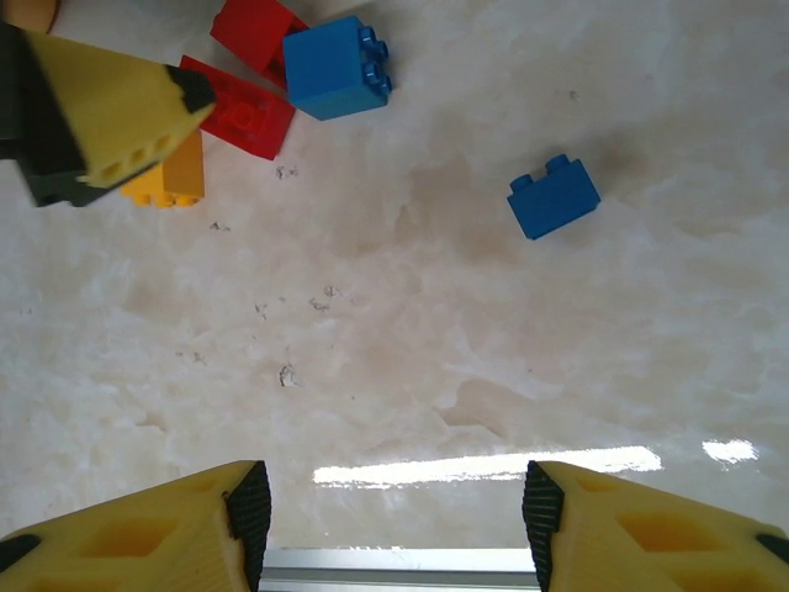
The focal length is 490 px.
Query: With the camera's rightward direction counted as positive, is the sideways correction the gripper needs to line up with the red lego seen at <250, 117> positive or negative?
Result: Negative
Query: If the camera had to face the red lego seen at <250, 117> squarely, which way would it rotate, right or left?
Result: Left
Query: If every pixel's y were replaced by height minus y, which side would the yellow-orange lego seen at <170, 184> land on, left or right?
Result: Left
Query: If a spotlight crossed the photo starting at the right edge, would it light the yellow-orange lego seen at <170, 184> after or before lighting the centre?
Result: After
